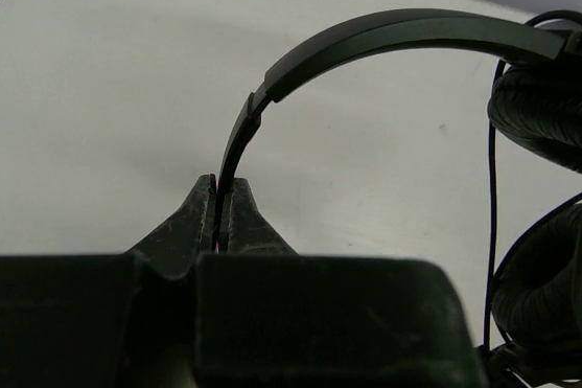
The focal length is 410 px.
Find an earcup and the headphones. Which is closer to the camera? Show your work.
Earcup: at (533, 309), depth ≈ 14.9 cm
Headphones: at (535, 106), depth ≈ 12.0 cm
Depths: 12.0 < 14.9
Answer: headphones
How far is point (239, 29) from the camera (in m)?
0.451
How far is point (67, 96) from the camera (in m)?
0.424
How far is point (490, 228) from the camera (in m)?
0.414
